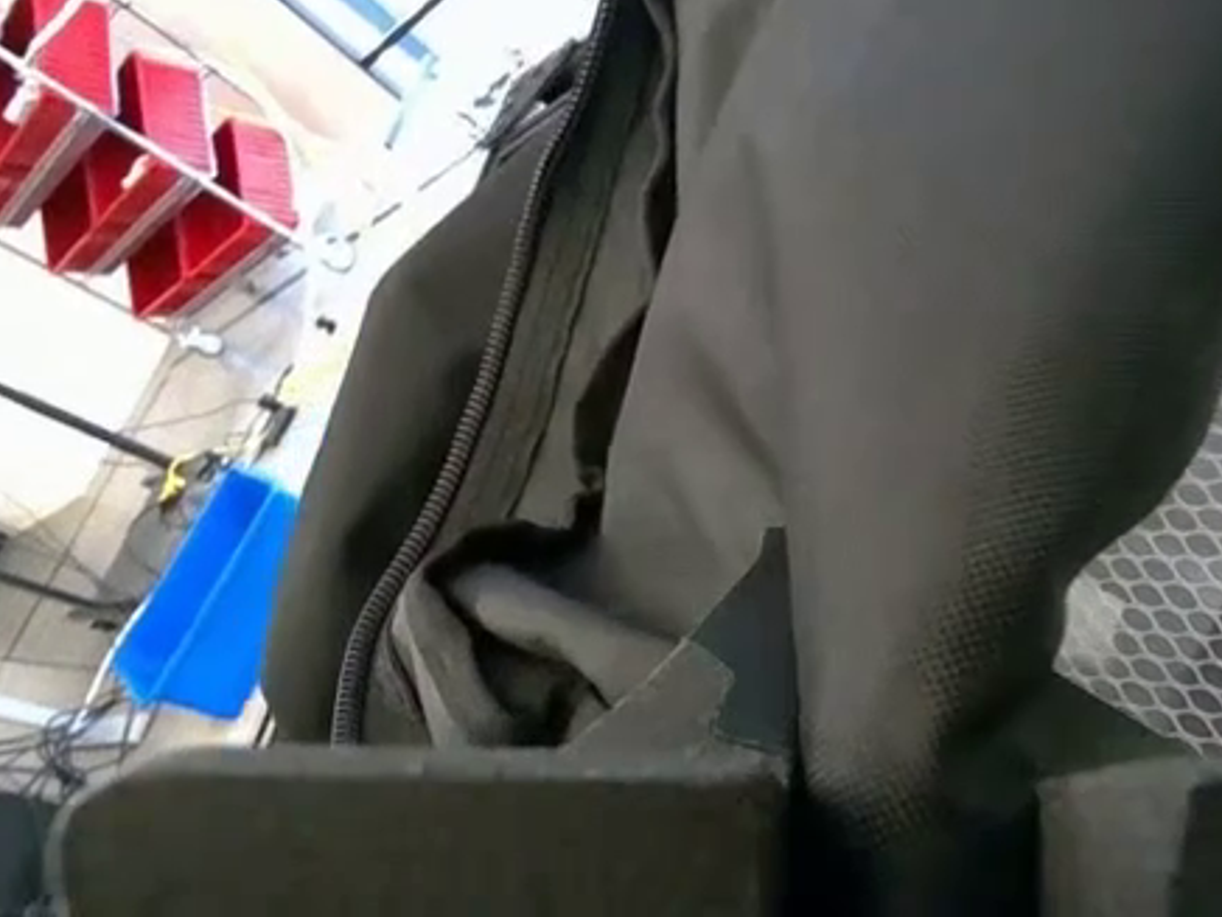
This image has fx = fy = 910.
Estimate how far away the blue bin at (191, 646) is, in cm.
210.0
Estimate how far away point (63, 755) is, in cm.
264.9
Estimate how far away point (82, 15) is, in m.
2.932
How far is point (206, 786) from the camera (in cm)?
3.4
